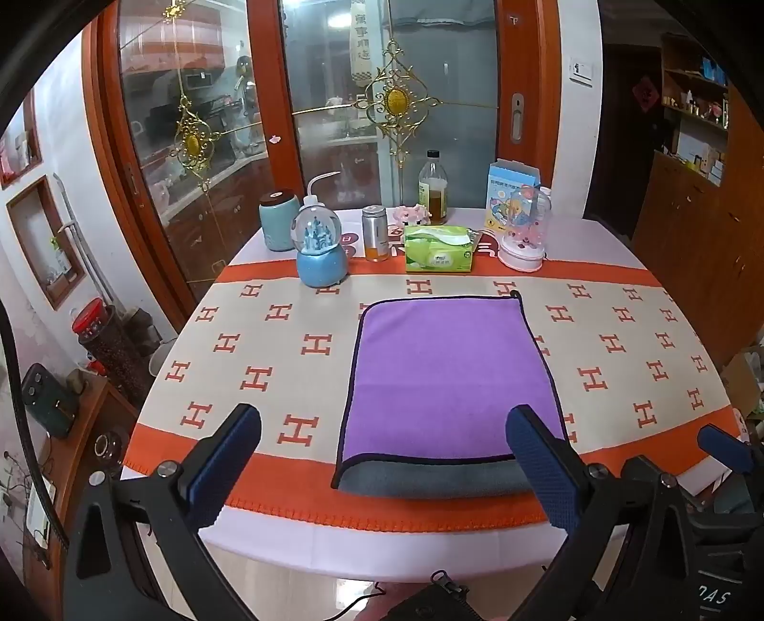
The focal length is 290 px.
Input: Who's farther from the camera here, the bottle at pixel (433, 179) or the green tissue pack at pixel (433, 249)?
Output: bottle
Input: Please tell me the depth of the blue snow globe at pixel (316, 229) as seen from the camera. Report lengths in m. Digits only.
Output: 0.52
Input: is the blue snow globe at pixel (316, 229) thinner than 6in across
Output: yes
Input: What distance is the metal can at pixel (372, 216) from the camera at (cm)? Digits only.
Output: 57
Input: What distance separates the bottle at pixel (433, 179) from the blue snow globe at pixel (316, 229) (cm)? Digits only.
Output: 35
